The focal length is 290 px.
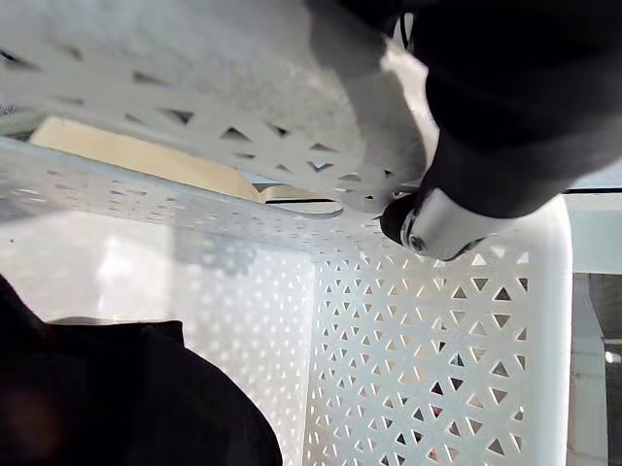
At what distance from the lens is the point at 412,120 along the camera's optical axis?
66 millimetres

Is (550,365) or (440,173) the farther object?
(550,365)

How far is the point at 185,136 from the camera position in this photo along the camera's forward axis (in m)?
0.07

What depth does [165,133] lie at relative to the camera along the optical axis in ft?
0.21

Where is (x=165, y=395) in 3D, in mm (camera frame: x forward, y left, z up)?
(131, 68, -69)

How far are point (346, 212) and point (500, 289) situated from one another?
0.236ft

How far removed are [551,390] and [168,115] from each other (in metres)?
0.14

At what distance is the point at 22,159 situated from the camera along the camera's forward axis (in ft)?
0.31

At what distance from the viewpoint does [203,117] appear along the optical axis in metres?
0.06

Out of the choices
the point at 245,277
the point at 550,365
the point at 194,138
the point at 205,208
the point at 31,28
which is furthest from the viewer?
the point at 245,277

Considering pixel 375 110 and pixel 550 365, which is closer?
pixel 375 110

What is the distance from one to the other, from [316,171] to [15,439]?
0.12 meters

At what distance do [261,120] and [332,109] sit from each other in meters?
0.01

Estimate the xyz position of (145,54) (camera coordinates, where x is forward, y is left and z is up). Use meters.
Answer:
(0.048, 0.028, 0.030)

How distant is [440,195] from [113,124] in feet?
0.25

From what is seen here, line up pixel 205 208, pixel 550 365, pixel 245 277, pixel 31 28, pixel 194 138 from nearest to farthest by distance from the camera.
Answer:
pixel 31 28 < pixel 194 138 < pixel 550 365 < pixel 205 208 < pixel 245 277

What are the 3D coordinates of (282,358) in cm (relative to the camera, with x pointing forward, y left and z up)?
(26.7, 3.4, -10.7)

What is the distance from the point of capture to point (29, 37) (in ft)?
0.14

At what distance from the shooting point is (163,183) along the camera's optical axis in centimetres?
11.9

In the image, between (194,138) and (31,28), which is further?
(194,138)

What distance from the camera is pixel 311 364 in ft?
0.91

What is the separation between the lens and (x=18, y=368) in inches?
3.76

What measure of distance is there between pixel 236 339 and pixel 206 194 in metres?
0.16
